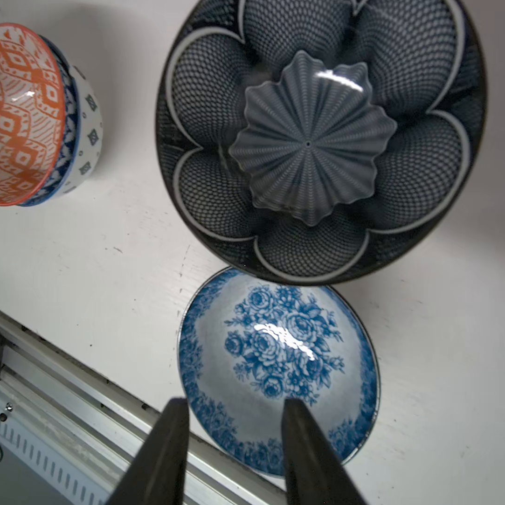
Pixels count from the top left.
With respect to the gripper tips, the lateral displacement of the navy petal bowl @ (316,119) is 4.1 centimetres to the right.
Along the gripper's pointing direction, the navy petal bowl @ (316,119) lies ahead of the fingertips by 9.7 centimetres.
In the eye-in-hand camera, the up/down gap between the gripper's aim and the navy petal bowl @ (316,119) is 6.8 centimetres up.
